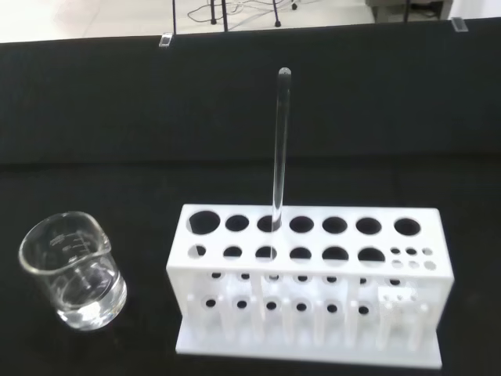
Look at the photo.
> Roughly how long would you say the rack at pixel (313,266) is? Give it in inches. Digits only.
8.9
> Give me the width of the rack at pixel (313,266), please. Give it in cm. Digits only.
13.5
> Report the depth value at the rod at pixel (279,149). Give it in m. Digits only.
0.344
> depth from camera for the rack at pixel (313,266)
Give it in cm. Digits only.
38.2
